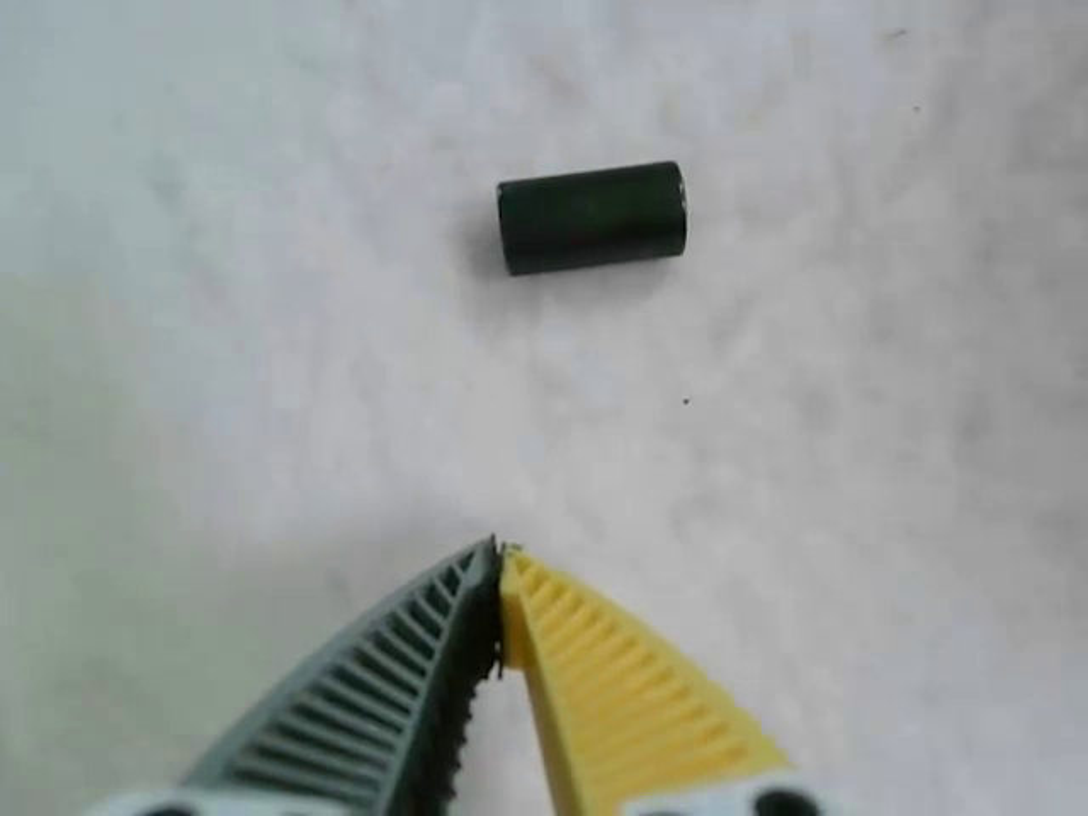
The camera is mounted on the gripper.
The bare black sleeve located at (592, 216): how wide? -> 0.7 inches
Depth reading at the bare black sleeve located at (592, 216)? -> 5.5 inches
Along its longest axis, how long is the bare black sleeve located at (592, 216)? -> 1.3 inches
